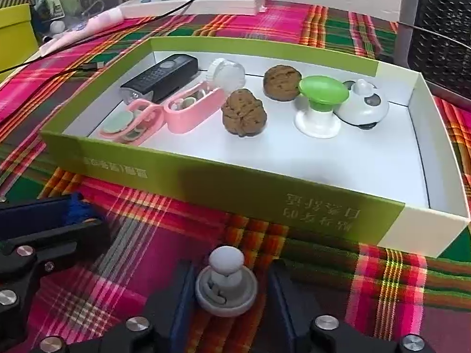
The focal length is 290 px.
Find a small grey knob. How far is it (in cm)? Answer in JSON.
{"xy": [226, 288], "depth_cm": 10.6}
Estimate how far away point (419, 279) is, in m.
0.117
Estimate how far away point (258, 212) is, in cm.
14.1
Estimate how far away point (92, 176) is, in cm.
17.0
